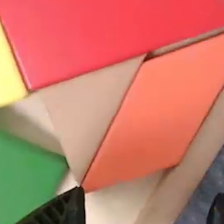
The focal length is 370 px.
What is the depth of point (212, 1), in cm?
10.8
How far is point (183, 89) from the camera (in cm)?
11.5
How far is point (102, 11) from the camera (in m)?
0.108
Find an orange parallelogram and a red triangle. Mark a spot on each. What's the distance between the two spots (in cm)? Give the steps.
Orange parallelogram: at (171, 101), depth ≈ 11.6 cm
Red triangle: at (91, 2), depth ≈ 10.8 cm
Difference across the image ≈ 3.7 cm
Depth difference = 11.6 - 10.8 = 0.8 cm
Total distance = √(difference across the image² + depth difference²) = √(3.7² + 0.8²) = 3.8 cm
